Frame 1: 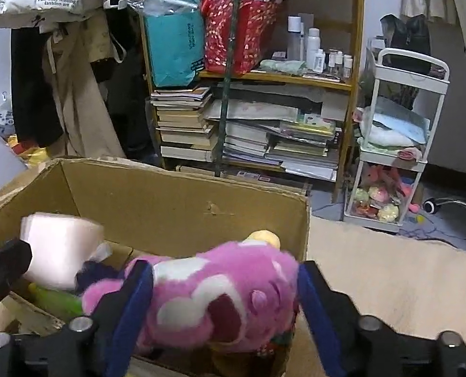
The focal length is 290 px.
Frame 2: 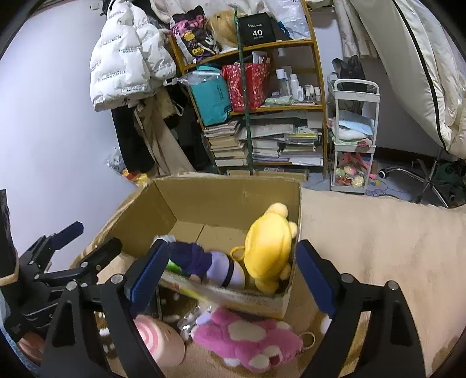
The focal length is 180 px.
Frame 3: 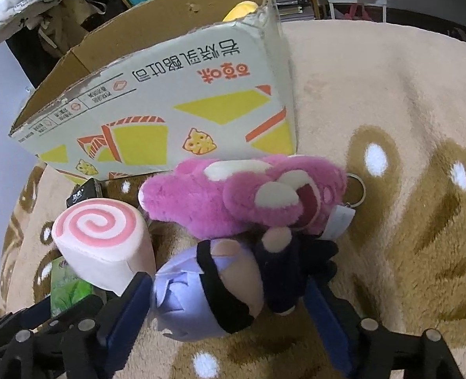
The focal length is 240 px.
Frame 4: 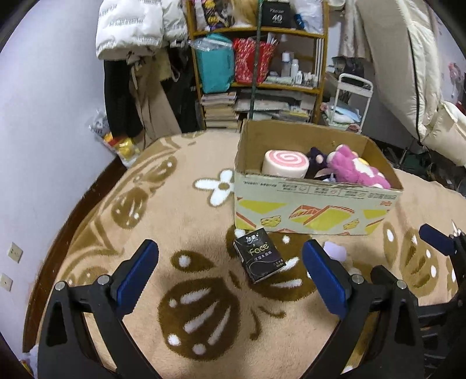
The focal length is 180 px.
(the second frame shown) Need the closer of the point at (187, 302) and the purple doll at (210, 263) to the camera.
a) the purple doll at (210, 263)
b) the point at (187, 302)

a

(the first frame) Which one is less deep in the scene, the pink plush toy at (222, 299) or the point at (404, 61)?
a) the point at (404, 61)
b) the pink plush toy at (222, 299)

b

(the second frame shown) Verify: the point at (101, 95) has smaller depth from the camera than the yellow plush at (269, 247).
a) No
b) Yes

a

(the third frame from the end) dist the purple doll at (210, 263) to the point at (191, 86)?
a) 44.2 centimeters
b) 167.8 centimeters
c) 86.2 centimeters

c

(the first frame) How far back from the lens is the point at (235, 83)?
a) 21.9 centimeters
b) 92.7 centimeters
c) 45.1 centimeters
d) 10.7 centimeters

b

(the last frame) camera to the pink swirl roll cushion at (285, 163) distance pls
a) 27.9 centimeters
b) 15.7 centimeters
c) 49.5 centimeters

a

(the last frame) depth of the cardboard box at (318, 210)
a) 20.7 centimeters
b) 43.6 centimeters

a

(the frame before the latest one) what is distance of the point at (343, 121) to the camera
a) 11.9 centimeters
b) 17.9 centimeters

b

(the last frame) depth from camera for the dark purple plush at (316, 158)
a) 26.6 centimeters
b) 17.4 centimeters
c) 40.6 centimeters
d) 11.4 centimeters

a

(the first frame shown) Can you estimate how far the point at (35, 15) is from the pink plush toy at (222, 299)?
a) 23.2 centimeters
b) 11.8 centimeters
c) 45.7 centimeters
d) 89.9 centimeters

d

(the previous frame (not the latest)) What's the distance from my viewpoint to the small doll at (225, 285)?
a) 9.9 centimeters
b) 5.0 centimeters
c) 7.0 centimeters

a

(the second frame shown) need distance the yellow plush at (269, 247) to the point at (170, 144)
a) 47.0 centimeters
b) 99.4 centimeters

b

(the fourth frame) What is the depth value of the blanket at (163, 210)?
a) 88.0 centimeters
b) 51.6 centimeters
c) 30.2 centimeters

c

